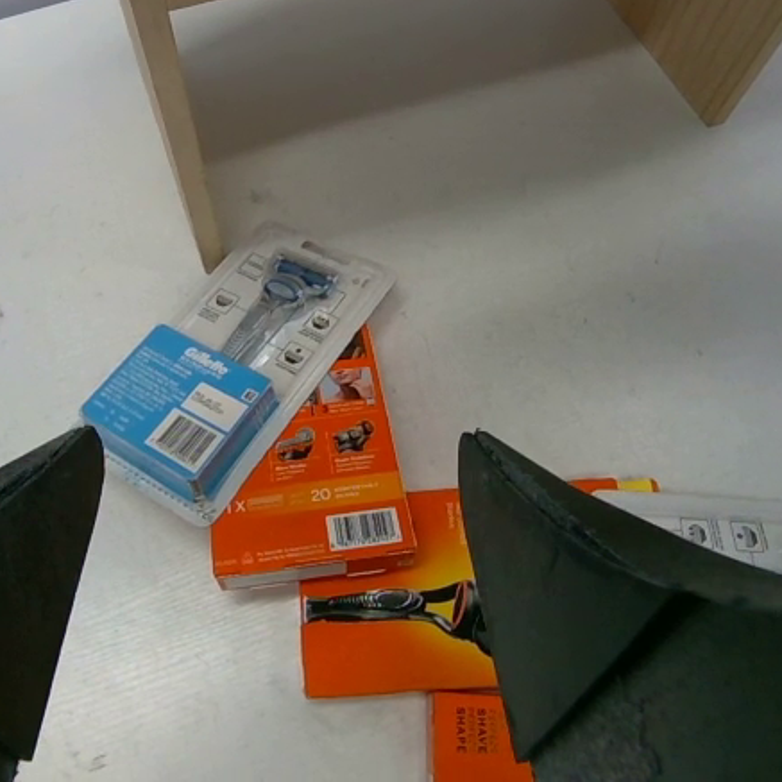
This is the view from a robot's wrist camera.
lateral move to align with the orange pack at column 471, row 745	8 cm to the right.
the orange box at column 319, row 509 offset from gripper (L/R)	1 cm to the right.
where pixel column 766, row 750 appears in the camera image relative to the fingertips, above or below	Below.
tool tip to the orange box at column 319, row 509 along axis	8 cm.
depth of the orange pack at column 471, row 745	33 cm.
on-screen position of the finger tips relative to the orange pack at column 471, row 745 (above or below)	Above.
